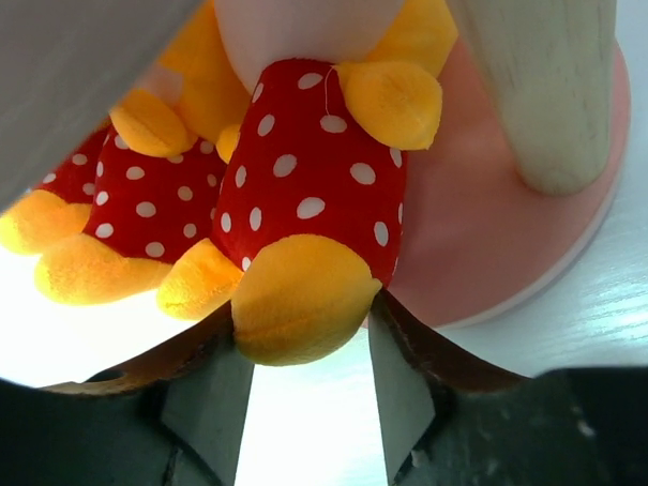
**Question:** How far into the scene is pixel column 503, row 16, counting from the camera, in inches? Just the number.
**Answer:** 3.3

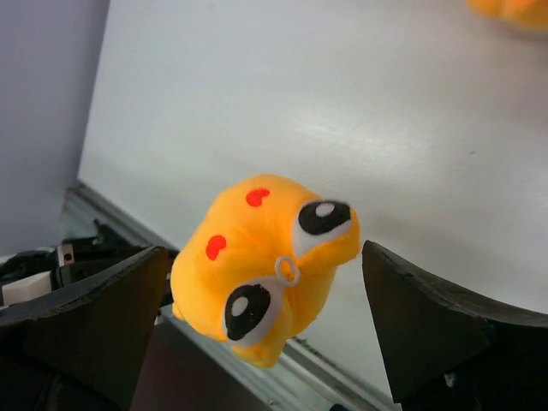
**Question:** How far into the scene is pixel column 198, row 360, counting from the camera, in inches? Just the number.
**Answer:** 23.7

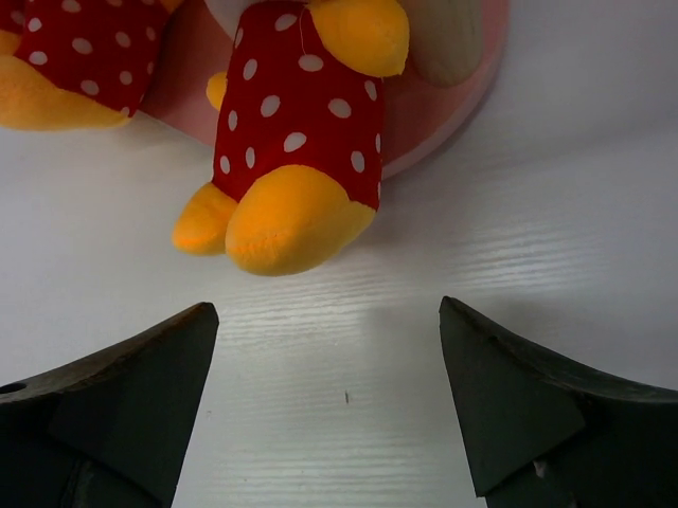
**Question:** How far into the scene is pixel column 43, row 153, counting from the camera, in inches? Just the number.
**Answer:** 13.2

